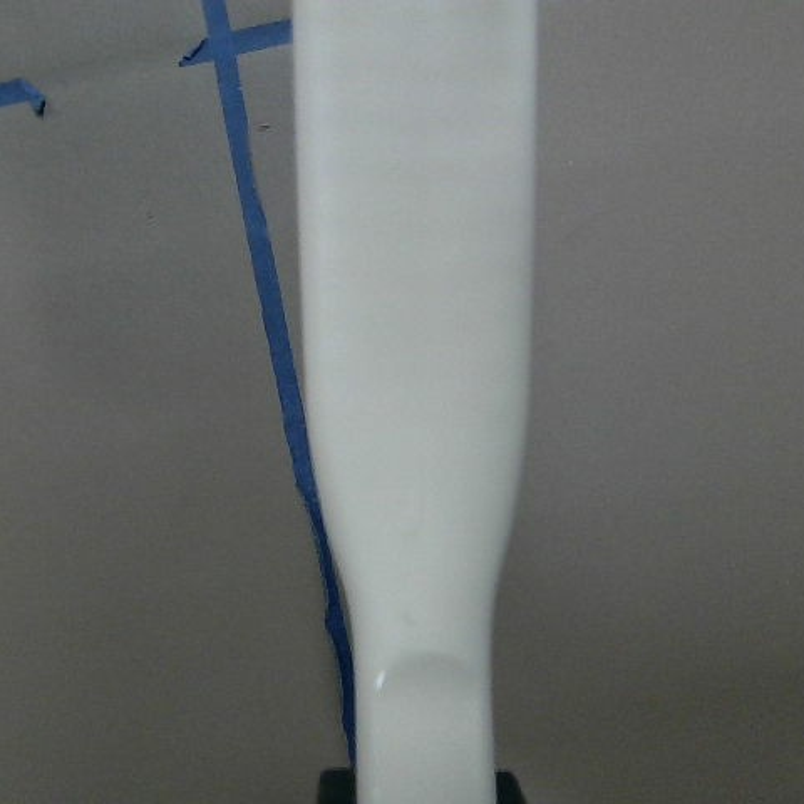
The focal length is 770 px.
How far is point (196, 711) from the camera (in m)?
0.355
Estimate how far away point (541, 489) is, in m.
0.344
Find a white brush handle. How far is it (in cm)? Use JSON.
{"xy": [416, 91], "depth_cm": 11.8}
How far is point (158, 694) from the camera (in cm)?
35.6
